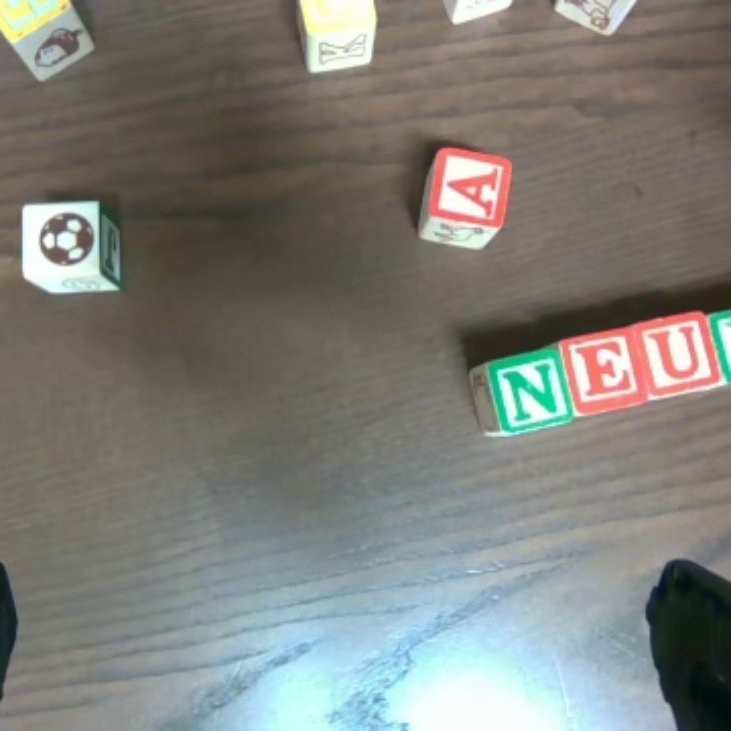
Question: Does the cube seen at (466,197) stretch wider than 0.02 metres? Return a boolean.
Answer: True

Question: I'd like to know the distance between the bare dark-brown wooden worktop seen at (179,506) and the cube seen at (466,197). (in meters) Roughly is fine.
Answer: Somewhere around 0.17 metres.

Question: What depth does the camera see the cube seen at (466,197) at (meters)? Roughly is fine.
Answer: Depth: 0.26 metres.

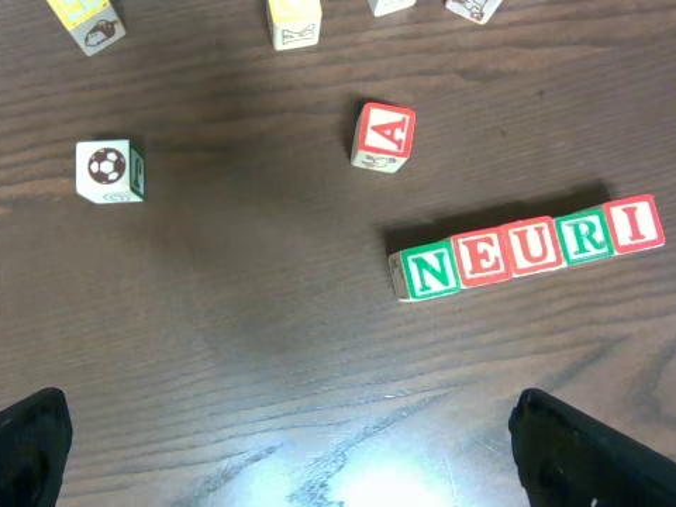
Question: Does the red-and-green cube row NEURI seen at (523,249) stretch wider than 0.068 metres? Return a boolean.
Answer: False

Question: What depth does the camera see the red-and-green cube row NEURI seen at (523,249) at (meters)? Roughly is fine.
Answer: Depth: 0.26 metres.

